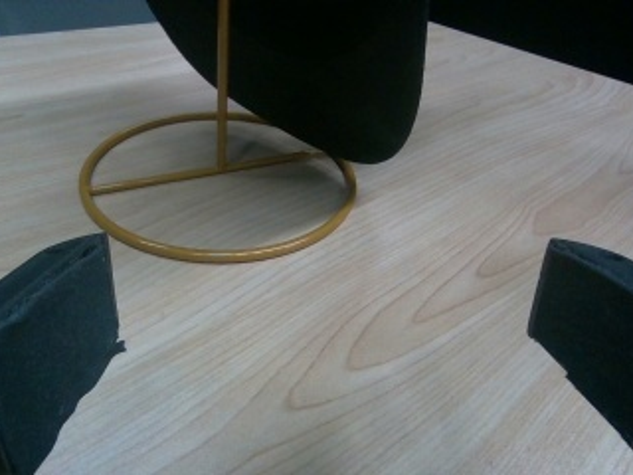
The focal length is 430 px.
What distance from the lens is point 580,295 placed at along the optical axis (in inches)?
3.26

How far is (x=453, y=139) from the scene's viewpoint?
13.15 inches

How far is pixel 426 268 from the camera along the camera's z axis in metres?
0.213

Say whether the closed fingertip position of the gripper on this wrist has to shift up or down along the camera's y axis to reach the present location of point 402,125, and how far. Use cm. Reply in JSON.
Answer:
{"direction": "up", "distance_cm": 6.0}

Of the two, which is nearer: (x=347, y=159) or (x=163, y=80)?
(x=347, y=159)

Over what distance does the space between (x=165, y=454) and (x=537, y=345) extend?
150 millimetres

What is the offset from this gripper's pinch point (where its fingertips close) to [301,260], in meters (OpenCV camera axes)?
(-0.008, 0.003, 0.093)

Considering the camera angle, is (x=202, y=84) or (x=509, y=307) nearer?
(x=509, y=307)

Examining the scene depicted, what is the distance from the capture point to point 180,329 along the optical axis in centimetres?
16.6

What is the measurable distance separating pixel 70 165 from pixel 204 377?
0.170m

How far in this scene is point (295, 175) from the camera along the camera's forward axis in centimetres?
26.5

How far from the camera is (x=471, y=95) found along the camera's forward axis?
415 millimetres

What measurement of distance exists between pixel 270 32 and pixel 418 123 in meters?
0.186

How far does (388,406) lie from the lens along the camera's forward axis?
15.3cm

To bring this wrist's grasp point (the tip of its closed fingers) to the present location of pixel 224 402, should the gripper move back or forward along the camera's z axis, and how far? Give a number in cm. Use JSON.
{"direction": "forward", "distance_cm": 3.1}

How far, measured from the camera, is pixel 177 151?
27.1 cm

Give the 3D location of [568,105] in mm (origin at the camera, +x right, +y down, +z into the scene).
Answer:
(238, -125, 425)

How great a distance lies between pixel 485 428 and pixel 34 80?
393mm

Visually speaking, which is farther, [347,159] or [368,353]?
[347,159]

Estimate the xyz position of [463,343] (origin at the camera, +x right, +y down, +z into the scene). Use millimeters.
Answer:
(60, 43, 180)

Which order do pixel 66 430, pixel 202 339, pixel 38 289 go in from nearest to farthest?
pixel 38 289, pixel 66 430, pixel 202 339

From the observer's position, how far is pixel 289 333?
17.1 centimetres

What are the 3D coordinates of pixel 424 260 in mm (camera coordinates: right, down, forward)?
(53, 11, 218)

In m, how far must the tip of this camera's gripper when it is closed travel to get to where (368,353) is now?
0.070

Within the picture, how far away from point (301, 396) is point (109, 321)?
8.8 cm

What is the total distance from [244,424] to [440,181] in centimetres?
20.0

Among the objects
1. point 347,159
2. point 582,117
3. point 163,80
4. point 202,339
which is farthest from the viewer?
point 582,117
